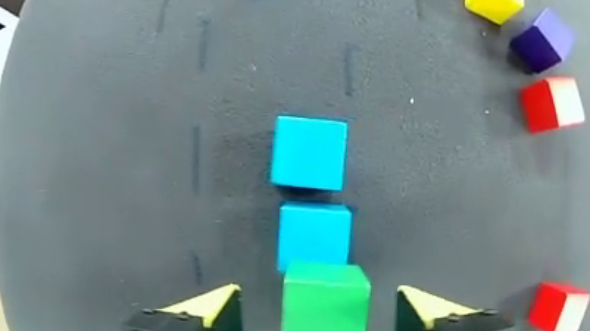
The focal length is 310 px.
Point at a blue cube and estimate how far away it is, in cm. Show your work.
Position in the image: (308, 144)
Edges: (274, 150), (344, 156)
Span in the image = √((344 - 274)² + (156 - 150)²) = 70 px
True span ≈ 3.0 cm
Depth = focal length × true span / span in the image = 310 × 3.0 / 70 = 13.3 cm
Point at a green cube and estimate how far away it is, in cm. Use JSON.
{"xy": [324, 296], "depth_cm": 10.3}
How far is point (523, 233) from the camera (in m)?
0.165
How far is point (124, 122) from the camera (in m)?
0.159
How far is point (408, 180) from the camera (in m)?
0.163
